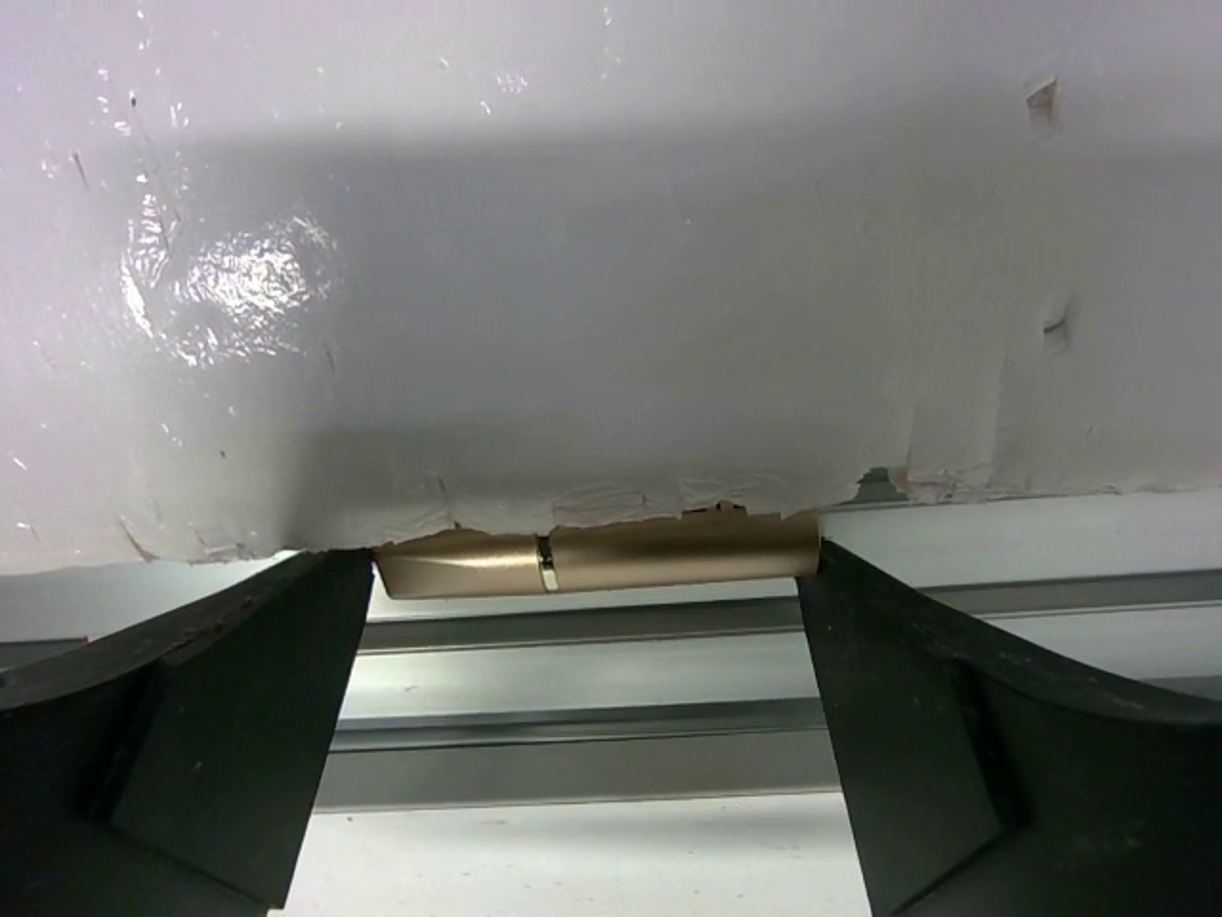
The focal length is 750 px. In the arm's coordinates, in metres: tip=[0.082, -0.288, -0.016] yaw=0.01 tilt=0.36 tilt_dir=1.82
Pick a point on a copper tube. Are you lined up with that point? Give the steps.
Copper tube: at (715, 545)
Going straight down, the gripper lands at: (584, 552)
Offset right in the image ≈ 0.025 m
Offset up in the image ≈ 0.015 m
Image right, in the arm's axes = (cos(yaw), sin(yaw)) = (cos(0.01), sin(0.01)) = (1.000, 0.010)
Image up, in the arm's axes = (-sin(yaw), cos(yaw)) = (-0.010, 1.000)
Move = offset right × image right + offset up × image up = 0.025 × (1.000, 0.010) + 0.015 × (-0.010, 1.000) = (0.025, 0.015) m
New position = tip + move = (0.082, -0.288) + (0.025, 0.015) = (0.107, -0.273) m
Distance to move = √(0.025² + 0.015²) = 0.029 m
Lined up (within 0.02 m)? 0.029 ≥ 0.02, so no
